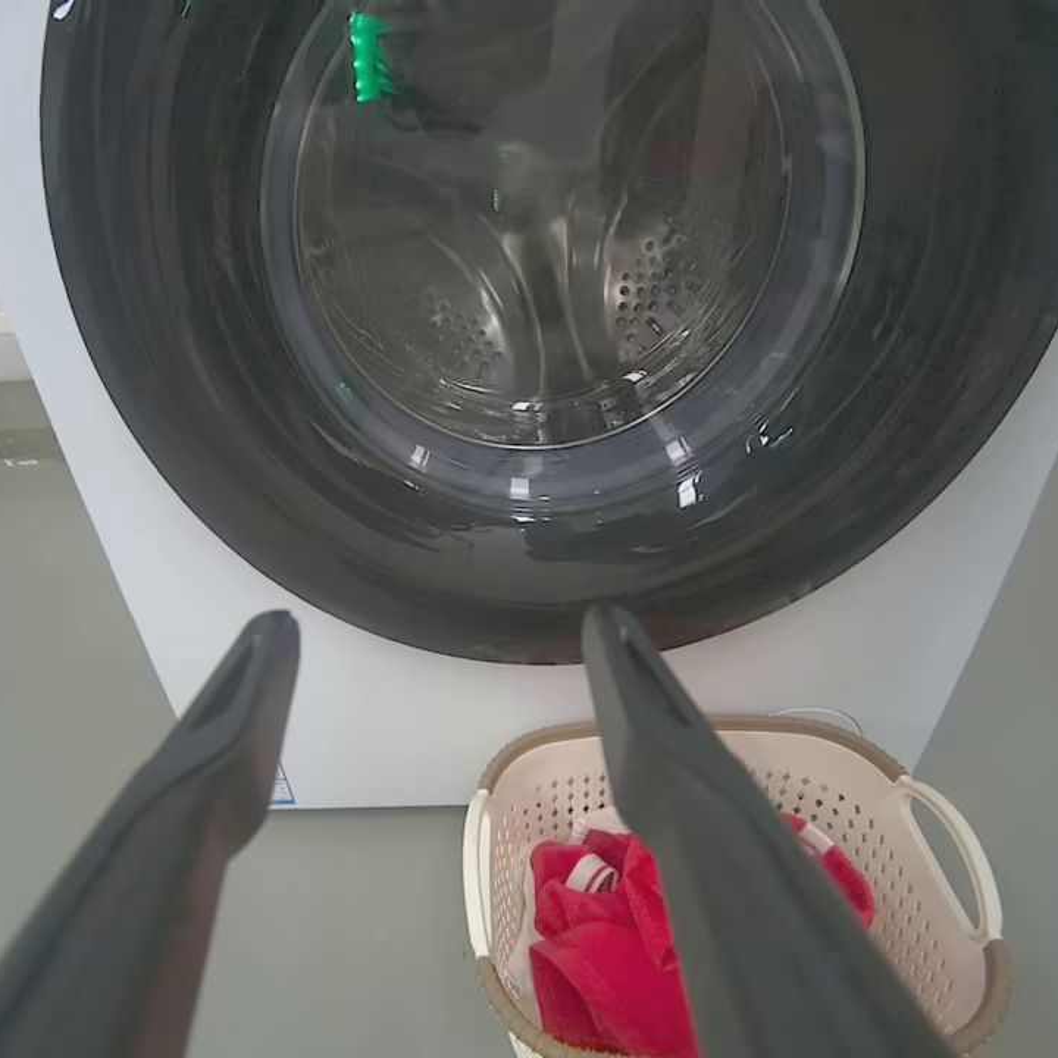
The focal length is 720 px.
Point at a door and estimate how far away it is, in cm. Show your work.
Position in the image: (160, 366)
Edges: (83, 332), (1054, 332)
Size in the image = 1054 - 83 = 971 px
True size ≈ 48.9 cm
Distance from the camera = focal length * true size / size in the image = 720 * 48.9 / 971 = 36.3 cm
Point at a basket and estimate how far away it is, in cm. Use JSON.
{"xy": [897, 866], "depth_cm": 47.8}
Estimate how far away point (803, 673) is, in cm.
53.2
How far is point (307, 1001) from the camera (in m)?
0.55
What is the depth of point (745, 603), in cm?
44.1
